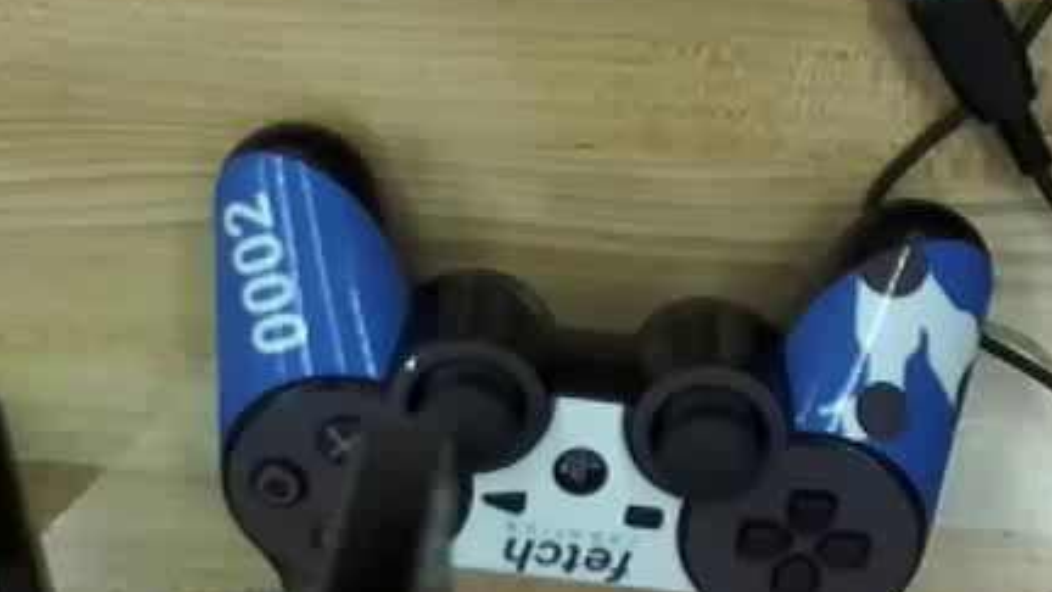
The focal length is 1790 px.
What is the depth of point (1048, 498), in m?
0.395
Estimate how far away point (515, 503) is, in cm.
34.9
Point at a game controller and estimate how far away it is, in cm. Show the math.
Pixel: (704, 449)
Opposite edges: (217, 352), (951, 444)
Span in the image = sqrt((951 - 217)**2 + (444 - 352)**2) = 740 px
Actual span ~ 14.0 cm
Distance = focal length * actual span / span in the image = 1790 * 14.0 / 740 = 33.9 cm
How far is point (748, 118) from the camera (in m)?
0.366
